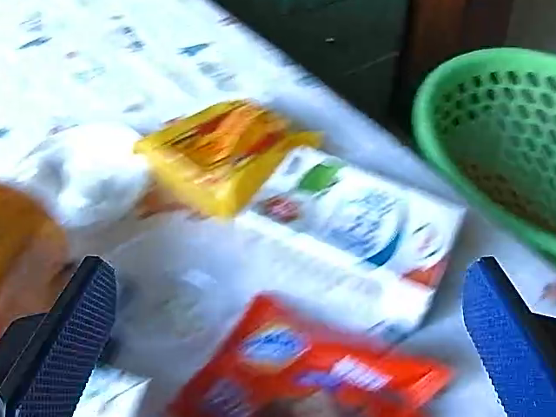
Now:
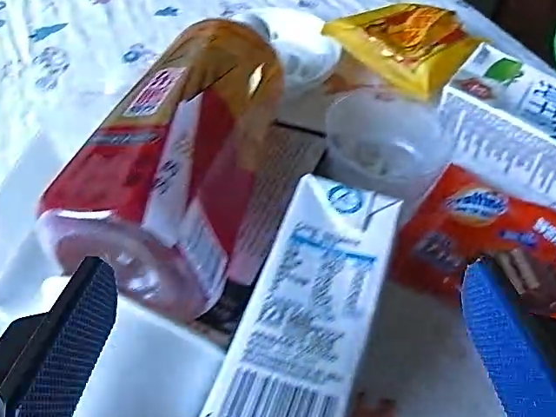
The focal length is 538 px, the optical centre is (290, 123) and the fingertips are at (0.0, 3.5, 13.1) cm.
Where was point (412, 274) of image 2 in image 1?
out of view
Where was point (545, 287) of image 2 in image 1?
out of view
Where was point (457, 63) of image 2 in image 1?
[262, 179]
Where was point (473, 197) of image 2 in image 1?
[270, 338]
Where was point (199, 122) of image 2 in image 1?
out of view
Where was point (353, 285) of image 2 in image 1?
out of view
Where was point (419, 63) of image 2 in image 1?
[220, 184]
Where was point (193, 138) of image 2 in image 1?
out of view
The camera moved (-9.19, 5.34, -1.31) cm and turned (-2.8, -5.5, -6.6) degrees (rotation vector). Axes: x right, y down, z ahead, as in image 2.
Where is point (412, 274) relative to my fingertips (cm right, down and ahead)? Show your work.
Match in image 1: out of view, so can't triangulate
Depth ≈ 24.4 cm
Right of the camera ≈ 5.8 cm
Down from the camera ≈ 7.2 cm
Offset = (right, down, depth) - fingertips = (5.8, 7.2, 24.4) - (0.0, 3.5, 13.1) = (5.8, 3.7, 11.3) cm
Is that point where the fingertips would close? no
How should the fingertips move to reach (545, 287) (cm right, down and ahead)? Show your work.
Match in image 1: out of view, so can't triangulate
Depth ≈ 22.8 cm
Right of the camera ≈ 12.2 cm
Down from the camera ≈ 7.9 cm
Offset = (right, down, depth) - fingertips = (12.2, 7.9, 22.8) - (0.0, 3.5, 13.1) = (12.2, 4.4, 9.7) cm
Is that point where the fingertips would close? no
